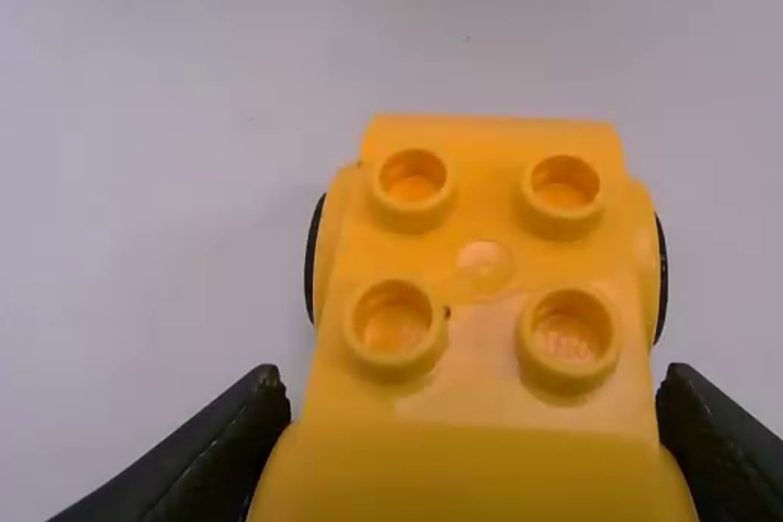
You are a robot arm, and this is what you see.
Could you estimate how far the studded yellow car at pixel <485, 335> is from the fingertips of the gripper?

about 1.6 in

